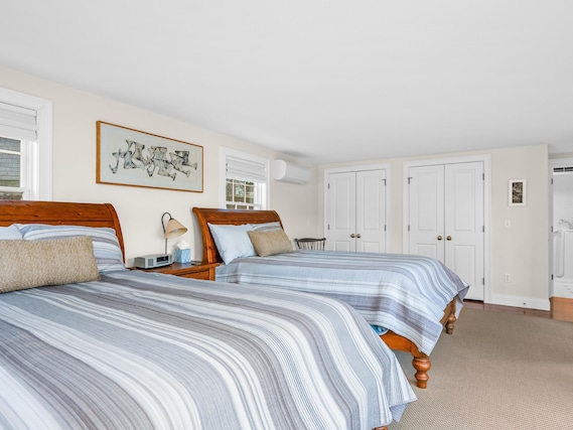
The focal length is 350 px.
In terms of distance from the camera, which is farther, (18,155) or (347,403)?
(18,155)

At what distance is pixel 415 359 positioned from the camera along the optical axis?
2.52m

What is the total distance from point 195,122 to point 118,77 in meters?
1.18

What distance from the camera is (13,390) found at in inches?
31.2

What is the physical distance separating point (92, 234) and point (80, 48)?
121 centimetres

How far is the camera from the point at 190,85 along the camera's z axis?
2709 millimetres

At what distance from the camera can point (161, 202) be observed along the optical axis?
137 inches

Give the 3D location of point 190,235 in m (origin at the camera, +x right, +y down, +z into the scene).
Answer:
(-1.06, 0.22, 3.81)

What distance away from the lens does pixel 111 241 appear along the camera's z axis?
2.52 meters

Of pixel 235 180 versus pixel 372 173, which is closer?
pixel 235 180

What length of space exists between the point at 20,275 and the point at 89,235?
622mm

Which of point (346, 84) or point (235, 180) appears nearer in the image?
point (346, 84)

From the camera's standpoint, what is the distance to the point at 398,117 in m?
3.49

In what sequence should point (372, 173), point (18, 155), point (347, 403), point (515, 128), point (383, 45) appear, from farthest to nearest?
point (372, 173) → point (515, 128) → point (18, 155) → point (383, 45) → point (347, 403)

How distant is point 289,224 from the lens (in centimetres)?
550

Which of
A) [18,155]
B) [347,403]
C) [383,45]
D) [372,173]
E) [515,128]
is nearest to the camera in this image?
[347,403]

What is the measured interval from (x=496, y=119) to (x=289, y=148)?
252 centimetres

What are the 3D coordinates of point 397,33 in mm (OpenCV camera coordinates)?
(620, -1017, 1950)

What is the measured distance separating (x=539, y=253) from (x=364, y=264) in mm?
3214

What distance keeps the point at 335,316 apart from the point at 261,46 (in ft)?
5.32

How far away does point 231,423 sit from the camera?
90 cm

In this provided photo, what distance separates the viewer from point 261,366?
3.52 feet

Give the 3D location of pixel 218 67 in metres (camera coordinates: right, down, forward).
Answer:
(-0.48, -1.02, 2.40)
